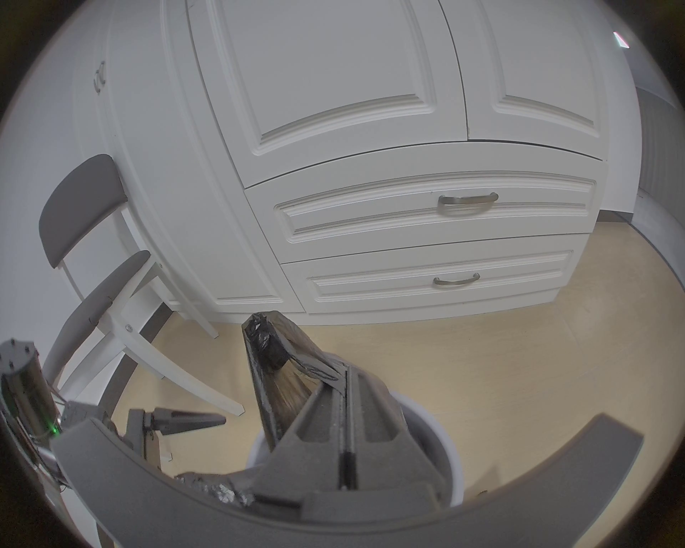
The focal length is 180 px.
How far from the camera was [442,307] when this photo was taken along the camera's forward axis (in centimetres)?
45.6

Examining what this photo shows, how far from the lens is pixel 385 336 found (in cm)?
50.0

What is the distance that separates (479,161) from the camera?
0.22m

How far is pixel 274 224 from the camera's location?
35.2 cm

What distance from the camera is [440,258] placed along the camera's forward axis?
35.2 centimetres

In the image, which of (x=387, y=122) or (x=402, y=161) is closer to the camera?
(x=387, y=122)

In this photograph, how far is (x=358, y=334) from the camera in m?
0.53

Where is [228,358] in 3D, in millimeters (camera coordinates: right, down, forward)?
(-404, 296, 555)

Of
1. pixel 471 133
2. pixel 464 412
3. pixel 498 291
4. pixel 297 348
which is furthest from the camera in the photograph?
pixel 498 291

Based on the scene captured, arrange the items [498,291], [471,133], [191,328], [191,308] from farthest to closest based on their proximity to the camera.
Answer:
1. [191,328]
2. [191,308]
3. [498,291]
4. [471,133]

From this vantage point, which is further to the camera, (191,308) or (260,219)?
(191,308)

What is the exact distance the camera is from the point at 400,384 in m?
0.39

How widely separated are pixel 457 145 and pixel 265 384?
36.1cm

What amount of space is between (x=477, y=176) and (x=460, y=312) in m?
0.36

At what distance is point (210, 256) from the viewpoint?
439mm

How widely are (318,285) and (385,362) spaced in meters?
0.26

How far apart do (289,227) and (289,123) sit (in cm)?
18.7

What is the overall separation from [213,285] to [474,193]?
721 mm

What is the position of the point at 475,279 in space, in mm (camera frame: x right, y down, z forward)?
(294, 13, 359)

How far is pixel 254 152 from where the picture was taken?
26.4 centimetres

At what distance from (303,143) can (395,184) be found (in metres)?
0.16

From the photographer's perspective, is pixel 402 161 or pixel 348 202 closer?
pixel 402 161

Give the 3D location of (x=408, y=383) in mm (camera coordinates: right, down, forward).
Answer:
(155, 259, 386)
